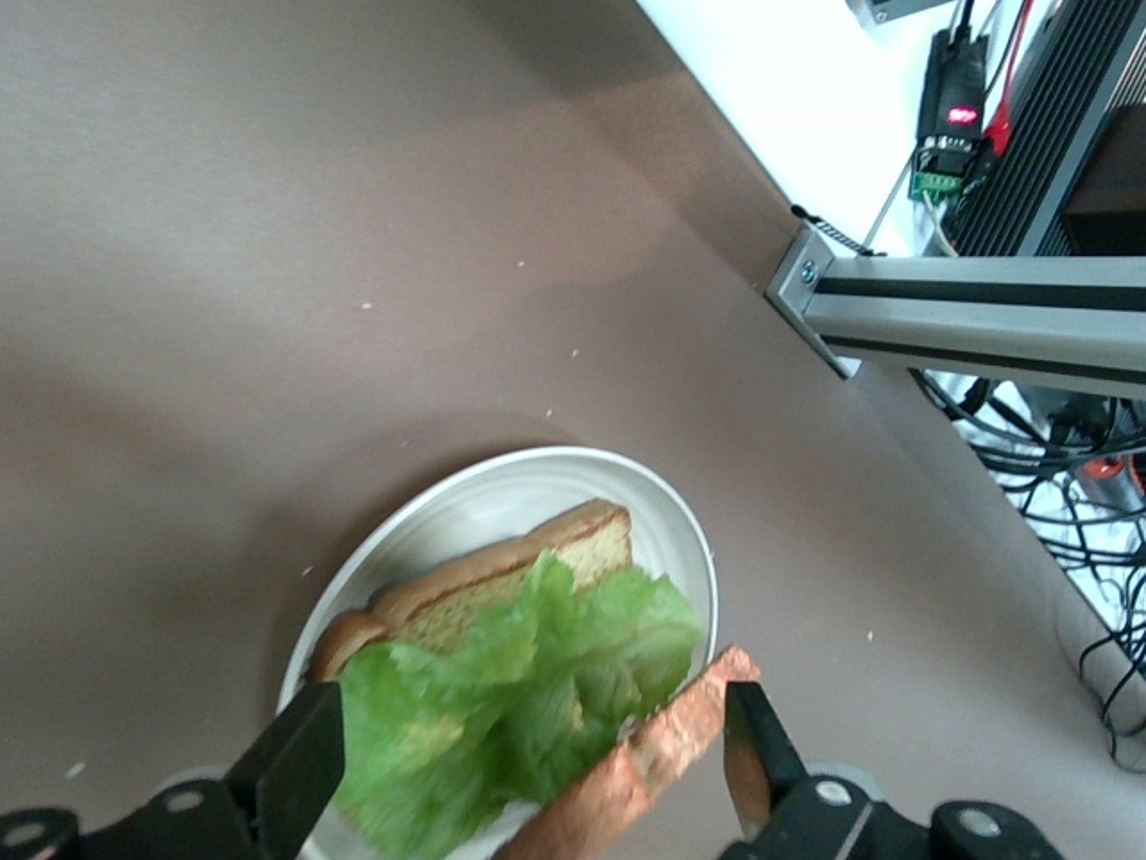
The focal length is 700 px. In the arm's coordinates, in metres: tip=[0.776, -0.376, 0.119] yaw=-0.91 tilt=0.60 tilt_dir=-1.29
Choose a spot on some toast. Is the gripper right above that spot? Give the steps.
Toast: pixel (432, 610)
Where the gripper would land: (390, 536)
Offset right in the picture ≈ 0.007 m
Offset up in the picture ≈ -0.023 m
Picture right, in the arm's axes = (cos(yaw), sin(yaw)) = (cos(-0.91), sin(-0.91)) = (0.614, -0.790)
Picture up, in the arm's axes = (-sin(yaw), cos(yaw)) = (0.790, 0.614)
Move = offset right · picture right + offset up · picture up = 0.007 · (0.614, -0.790) + (-0.023) · (0.790, 0.614) = (-0.014, -0.020) m
Goal = tip + move = (0.776, -0.376) + (-0.014, -0.020) = (0.762, -0.396) m
Length of the move = √((-0.014)² + (-0.020)²) = 0.024 m
Lined up (within 0.02 m)? 0.024 ≥ 0.02, so no
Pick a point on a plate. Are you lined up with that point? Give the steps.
Plate: pixel (495, 500)
Where the gripper would land: (390, 536)
Offset right in the picture ≈ 0.044 m
Offset up in the picture ≈ 0.003 m
Picture right, in the arm's axes = (cos(yaw), sin(yaw)) = (cos(-0.91), sin(-0.91)) = (0.614, -0.790)
Picture up, in the arm's axes = (-sin(yaw), cos(yaw)) = (0.790, 0.614)
Move = offset right · picture right + offset up · picture up = 0.044 · (0.614, -0.790) + 0.003 · (0.790, 0.614) = (0.029, -0.033) m
Goal = tip + move = (0.776, -0.376) + (0.029, -0.033) = (0.805, -0.409) m
Length of the move = √(0.029² + (-0.033)²) = 0.044 m
Lined up (within 0.02 m)? 0.044 ≥ 0.02, so no
